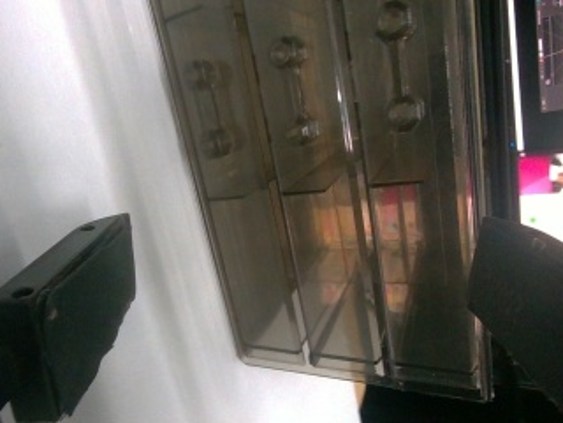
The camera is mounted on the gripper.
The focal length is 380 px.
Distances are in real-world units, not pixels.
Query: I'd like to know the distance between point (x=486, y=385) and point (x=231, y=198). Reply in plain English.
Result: My estimate is 11.6 cm.
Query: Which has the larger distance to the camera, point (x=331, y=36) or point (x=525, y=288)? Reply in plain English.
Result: Point (x=331, y=36), it's more distant.
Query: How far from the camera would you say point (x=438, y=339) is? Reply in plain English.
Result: Roughly 14.1 cm.
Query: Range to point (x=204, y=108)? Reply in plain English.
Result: 14.6 cm from the camera.
